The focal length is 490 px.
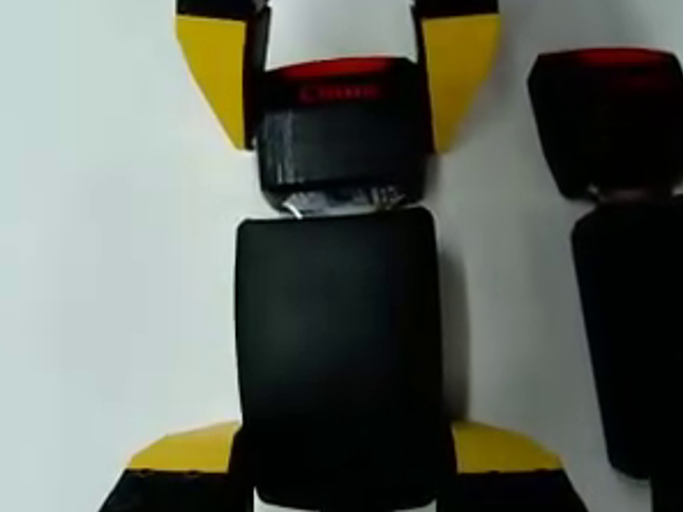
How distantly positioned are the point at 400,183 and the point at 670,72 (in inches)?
3.63

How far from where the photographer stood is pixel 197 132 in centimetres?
16.6

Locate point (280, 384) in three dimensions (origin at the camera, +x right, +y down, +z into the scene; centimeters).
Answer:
(-1.4, 3.0, 11.0)

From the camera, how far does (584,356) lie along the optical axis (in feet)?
0.425

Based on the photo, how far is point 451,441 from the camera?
9.9 centimetres

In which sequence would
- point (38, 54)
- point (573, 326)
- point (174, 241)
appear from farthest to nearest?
point (38, 54)
point (174, 241)
point (573, 326)

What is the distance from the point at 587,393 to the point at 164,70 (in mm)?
189

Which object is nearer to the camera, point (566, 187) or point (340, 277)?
point (340, 277)

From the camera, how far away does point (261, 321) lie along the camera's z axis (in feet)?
0.375

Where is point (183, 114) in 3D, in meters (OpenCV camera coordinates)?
(-0.059, -0.051, 0.169)

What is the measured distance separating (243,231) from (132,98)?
0.098 metres

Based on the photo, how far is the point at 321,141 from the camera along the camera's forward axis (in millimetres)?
134

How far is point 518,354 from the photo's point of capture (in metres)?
0.133

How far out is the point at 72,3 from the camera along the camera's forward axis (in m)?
0.200

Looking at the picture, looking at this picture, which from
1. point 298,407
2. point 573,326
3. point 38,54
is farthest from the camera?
point 38,54

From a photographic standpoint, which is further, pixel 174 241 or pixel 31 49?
pixel 31 49

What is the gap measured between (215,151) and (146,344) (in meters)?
0.069

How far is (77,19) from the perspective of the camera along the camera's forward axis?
19.5 centimetres

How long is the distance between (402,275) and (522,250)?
4.9 centimetres

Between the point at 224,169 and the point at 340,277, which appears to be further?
the point at 224,169

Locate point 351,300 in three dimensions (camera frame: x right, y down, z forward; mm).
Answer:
(2, 10, 113)

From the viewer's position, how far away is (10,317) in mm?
155

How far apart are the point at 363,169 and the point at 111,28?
5.80 inches
